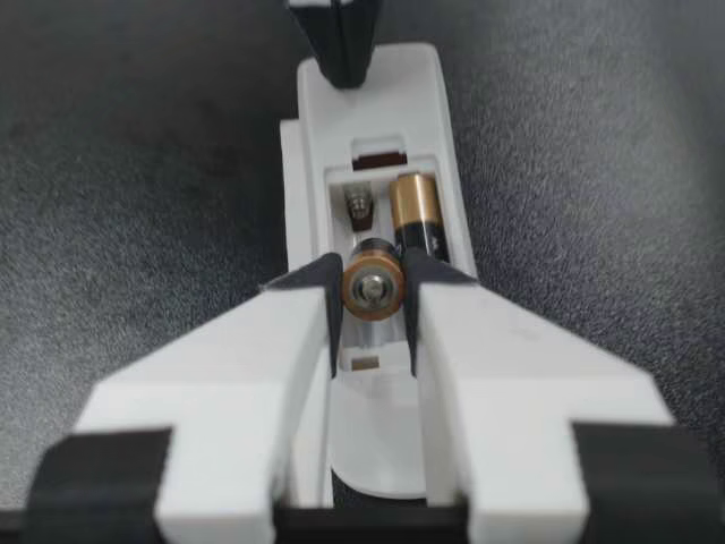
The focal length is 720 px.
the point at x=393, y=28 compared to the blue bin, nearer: not in the image
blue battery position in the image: no blue battery in view
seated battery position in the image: x=418, y=221
